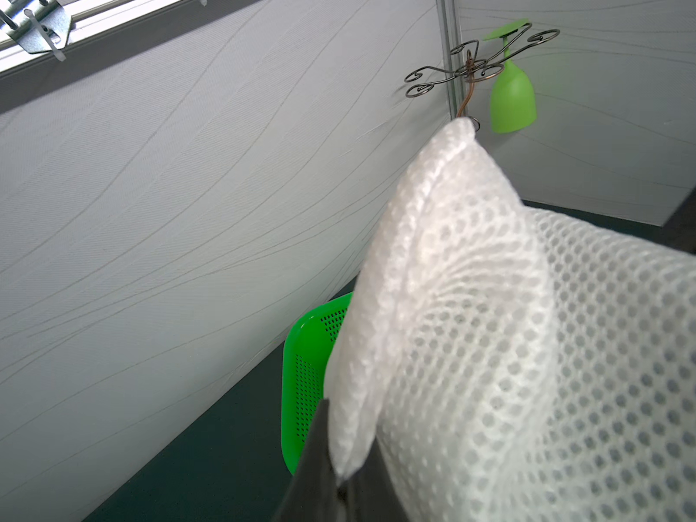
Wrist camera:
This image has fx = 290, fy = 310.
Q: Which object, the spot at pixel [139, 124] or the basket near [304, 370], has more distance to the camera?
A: Farther: the basket near [304, 370]
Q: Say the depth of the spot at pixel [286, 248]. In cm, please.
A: Looks like 59.5 cm.
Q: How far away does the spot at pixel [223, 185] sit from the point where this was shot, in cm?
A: Approximately 48.0 cm.
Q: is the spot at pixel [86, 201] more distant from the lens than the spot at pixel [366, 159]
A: No.
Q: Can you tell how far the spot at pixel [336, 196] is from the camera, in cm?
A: The camera is 62.8 cm from the spot at pixel [336, 196].
